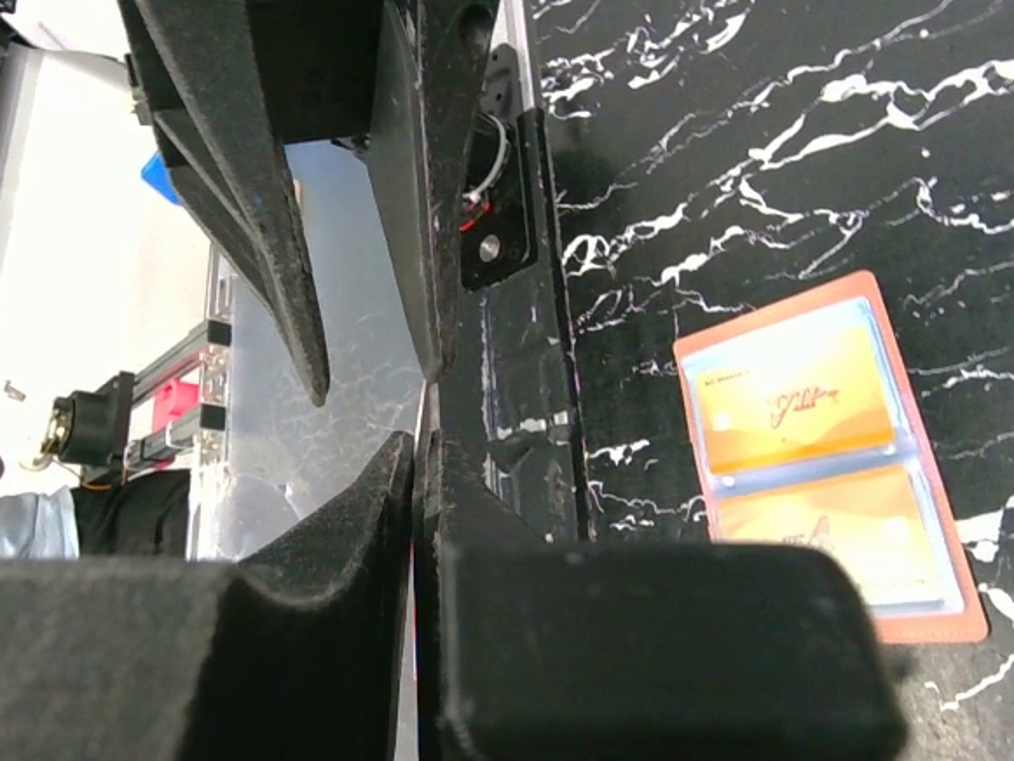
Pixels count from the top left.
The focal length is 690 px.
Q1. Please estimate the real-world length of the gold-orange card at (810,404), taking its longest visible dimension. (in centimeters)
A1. 8.4

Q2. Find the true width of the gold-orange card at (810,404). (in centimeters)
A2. 4.9

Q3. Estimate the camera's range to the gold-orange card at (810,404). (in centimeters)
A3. 31.7

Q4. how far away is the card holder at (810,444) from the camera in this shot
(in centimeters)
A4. 31.3

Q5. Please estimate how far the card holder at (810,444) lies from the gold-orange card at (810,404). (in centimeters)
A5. 1.9

